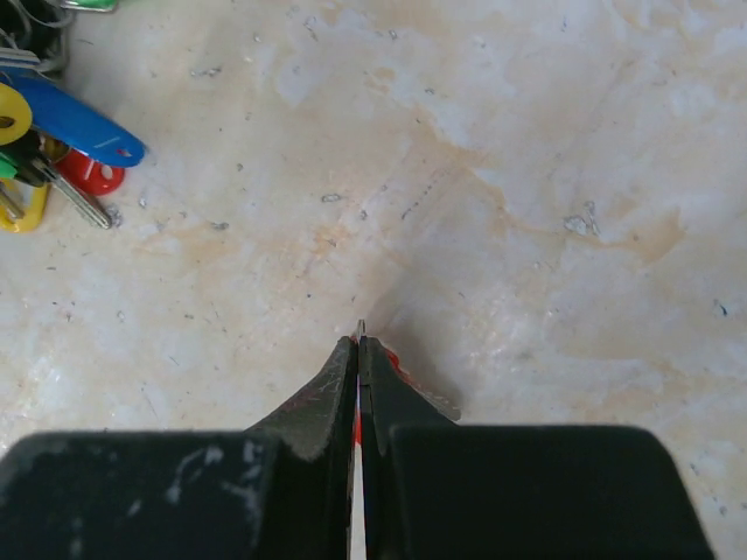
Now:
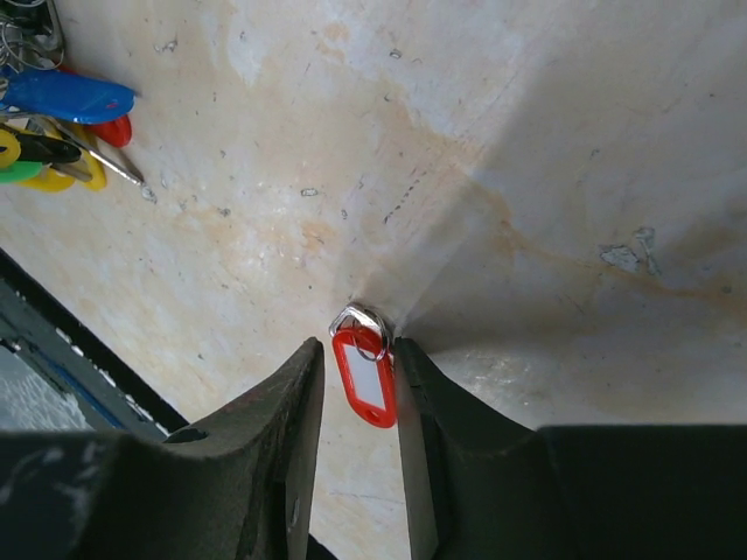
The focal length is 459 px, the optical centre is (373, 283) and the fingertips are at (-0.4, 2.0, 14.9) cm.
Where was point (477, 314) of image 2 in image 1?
[476, 289]
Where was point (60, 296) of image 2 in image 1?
out of view
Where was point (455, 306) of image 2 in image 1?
[458, 286]
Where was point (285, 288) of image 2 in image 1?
[276, 303]
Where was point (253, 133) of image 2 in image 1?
[283, 148]
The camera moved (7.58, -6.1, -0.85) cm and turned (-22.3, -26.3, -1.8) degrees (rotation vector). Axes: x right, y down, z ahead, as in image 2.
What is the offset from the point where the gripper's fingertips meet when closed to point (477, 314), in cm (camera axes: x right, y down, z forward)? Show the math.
In image 1: (476, 289)
Lens distortion: small
Corrected for the turn = (476, 289) rotated by (22.3, 26.3, 1.8) degrees = (773, 82)
Disparity in x = 773 - 477 = 296 px
Pixels from centre = 773 - 373 = 400 px
Depth = (focal length * move right - pixels from centre * move ahead) / disparity = (459 * 7.58 - 400 * (-0.85)) / 296 = (3479.22 - (-340)) / 296 = 3819.22 / 296 = 12.9 cm
Right of the camera = (x - centre x) * depth / focal length = (477 - 373) * 12.9 / 459 = 2.9 cm
Down from the camera = (y - centre y) * depth / focal length = (314 - 283) * 12.9 / 459 = 0.9 cm
From the fingertips = (right, down, depth) - fingertips = (2.9, 0.9, 12.9) - (-0.4, 2.0, 14.9) = (3.3, -1.1, -2.0) cm
Between the fingers? no
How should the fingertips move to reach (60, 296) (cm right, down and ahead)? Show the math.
In image 1: out of view, so can't triangulate
Depth: about 30.2 cm
Right of the camera: about -20.9 cm
Down from the camera: about 0.9 cm
From the fingertips = (right, down, depth) - fingertips = (-20.9, 0.9, 30.2) - (-0.4, 2.0, 14.9) = (-20.5, -1.1, 15.3) cm
Between the fingers? no
